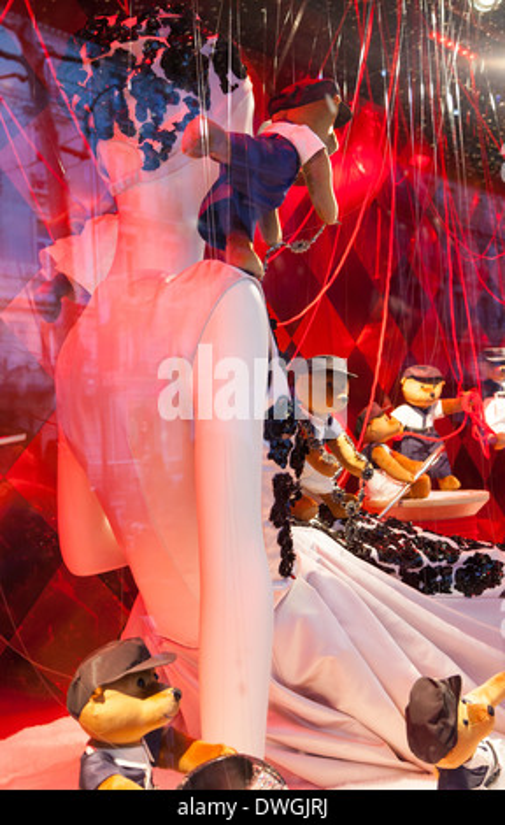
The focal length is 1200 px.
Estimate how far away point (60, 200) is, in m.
1.587
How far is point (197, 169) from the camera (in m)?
1.503
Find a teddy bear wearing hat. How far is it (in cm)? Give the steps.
Location: (269, 169)
Opposite edges: (211, 246), (334, 81)
Apparent size = √((334 − 211)² + (246 − 81)²) = 206 px
Real size ≈ 26.4 cm
Distance from the camera = focal length × real size / apparent size = 1200 × 26.4 / 206 = 153.8 cm
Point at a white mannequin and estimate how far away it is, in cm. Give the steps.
Location: (220, 446)
Opposite edges: (130, 141), (209, 736)
Apparent size = √((209 − 130)² + (736 − 141)²) = 600 px
Real size ≈ 73.3 cm
Distance from the camera = focal length × real size / apparent size = 1200 × 73.3 / 600 = 146.6 cm
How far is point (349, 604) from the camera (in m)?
1.656
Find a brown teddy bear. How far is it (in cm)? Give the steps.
Location: (130, 720)
Opposite edges: (100, 648), (153, 789)
Apparent size = √((153 − 100)² + (789 − 648)²) = 151 px
Real size ≈ 16.0 cm
Distance from the camera = focal length × real size / apparent size = 1200 × 16.0 / 151 = 127.2 cm
